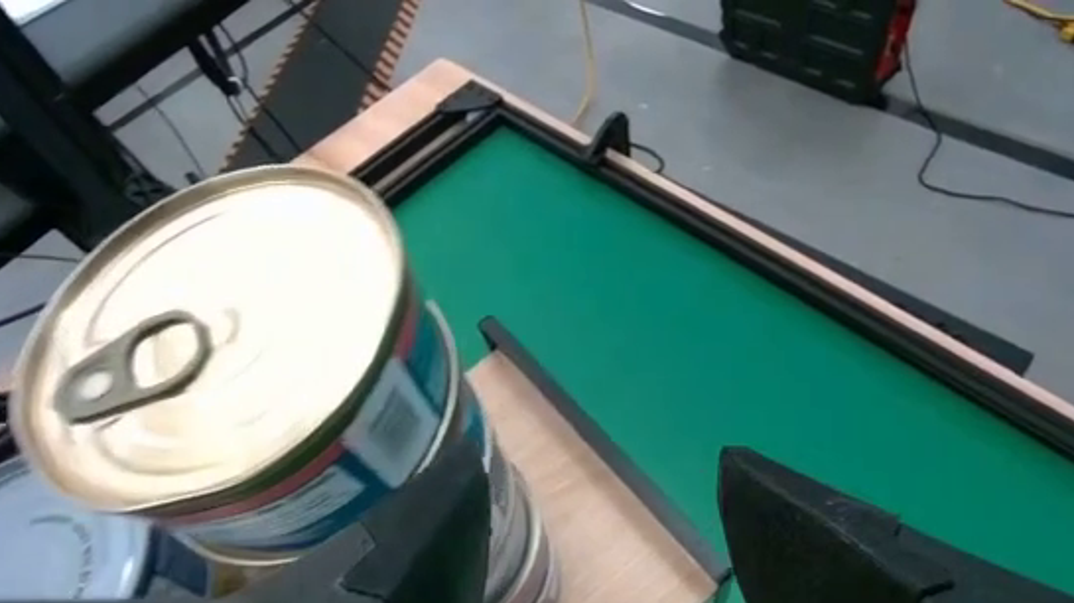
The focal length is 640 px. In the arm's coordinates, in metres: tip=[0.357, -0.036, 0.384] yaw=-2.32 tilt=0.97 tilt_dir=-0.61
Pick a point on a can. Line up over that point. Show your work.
Can: pixel (10, 544)
Going straight down, the gripper lands: below the picture
Error right in the picture ≈ -0.182 m
Error up in the picture ≈ 0.012 m
Picture right, in the arm's axes = (cos(yaw), sin(yaw)) = (cos(-2.32), sin(-2.32)) = (-0.681, -0.732)
Picture up, in the arm's axes = (-sin(yaw), cos(yaw)) = (0.732, -0.681)
Move = error right × picture right + error up × picture up = -0.182 × (-0.681, -0.732) + 0.012 × (0.732, -0.681) = (0.133, 0.125) m
Target = tip + move = (0.357, -0.036) + (0.133, 0.125) = (0.490, 0.089) m
Distance to move = √(0.133² + 0.125²) = 0.183 m
Lined up before the move (within 0.02 m)? 0.183 ≥ 0.02, so no
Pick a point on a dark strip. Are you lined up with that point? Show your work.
Dark strip: pixel (499, 341)
Going straight down, the gripper lands: below the picture
Error right in the picture ≈ -0.087 m
Error up in the picture ≈ 0.184 m
Picture right, in the arm's axes = (cos(yaw), sin(yaw)) = (cos(-2.32), sin(-2.32)) = (-0.681, -0.732)
Picture up, in the arm's axes = (-sin(yaw), cos(yaw)) = (0.732, -0.681)
Move = error right × picture right + error up × picture up = -0.087 × (-0.681, -0.732) + 0.184 × (0.732, -0.681) = (0.194, -0.062) m
Target = tip + move = (0.357, -0.036) + (0.194, -0.062) = (0.551, -0.098) m
Distance to move = √(0.194² + (-0.062)²) = 0.204 m
Lined up (within 0.02 m)? 0.204 ≥ 0.02, so no
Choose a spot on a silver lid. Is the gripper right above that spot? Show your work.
Silver lid: pixel (259, 259)
Going straight down, the gripper lands: below the picture
Error right in the picture ≈ -0.077 m
Error up in the picture ≈ 0.053 m
Picture right, in the arm's axes = (cos(yaw), sin(yaw)) = (cos(-2.32), sin(-2.32)) = (-0.681, -0.732)
Picture up, in the arm's axes = (-sin(yaw), cos(yaw)) = (0.732, -0.681)
Move = error right × picture right + error up × picture up = -0.077 × (-0.681, -0.732) + 0.053 × (0.732, -0.681) = (0.091, 0.020) m
Target = tip + move = (0.357, -0.036) + (0.091, 0.020) = (0.448, -0.016) m
Distance to move = √(0.091² + 0.020²) = 0.093 m
Lined up (within 0.02 m)? 0.093 ≥ 0.02, so no
